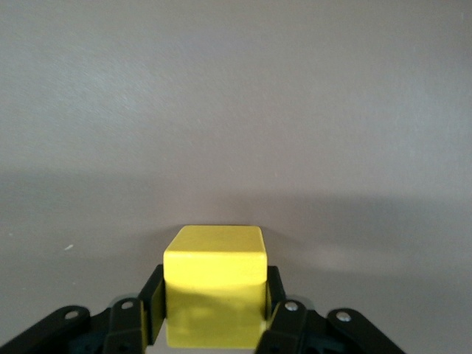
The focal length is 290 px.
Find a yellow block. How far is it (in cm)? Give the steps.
Position in the image: (215, 265)
Opposite edges: (165, 286), (265, 286)
Size in pixels = 265 − 165 = 100 px
Real size ≈ 4.9 cm
Depth = focal length × real size / size in pixels = 290 × 4.9 / 100 = 14.2 cm
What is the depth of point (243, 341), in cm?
14.1
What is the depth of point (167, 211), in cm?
18.5
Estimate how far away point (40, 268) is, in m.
0.190
